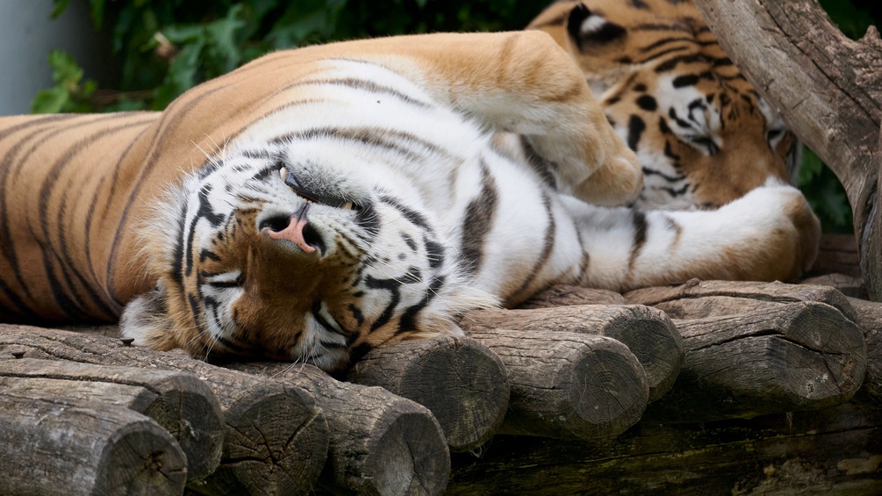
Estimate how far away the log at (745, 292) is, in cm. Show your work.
Endpoints: (627, 292), (855, 311)
Real span ≈ 26.3 cm
Span in the image = √((855 - 627)² + (311 - 292)²) = 229 px
Focal length ≈ 8020 px
Distance = focal length × real span / span in the image = 8020 × 26.3 / 229 = 921.1 cm
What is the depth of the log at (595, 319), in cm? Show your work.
Endpoints: (466, 314), (669, 390)
Real span ≈ 24.4 cm
Span in the image = √((669 - 466)² + (390 - 314)²) = 217 px
Distance = focal length × real span / span in the image = 8020 × 24.4 / 217 = 901.8 cm
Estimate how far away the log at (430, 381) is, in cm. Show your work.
Endpoints: (373, 350), (495, 433)
Real span ≈ 16.5 cm
Span in the image = √((495 - 373)² + (433 - 350)²) = 148 px
Distance = focal length × real span / span in the image = 8020 × 16.5 / 148 = 894.1 cm
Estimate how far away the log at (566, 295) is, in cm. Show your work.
Endpoints: (520, 306), (626, 301)
Real span ≈ 12.5 cm
Span in the image = √((626 - 520)² + (306 - 301)²) = 106 px
Distance = focal length × real span / span in the image = 8020 × 12.5 / 106 = 945.8 cm
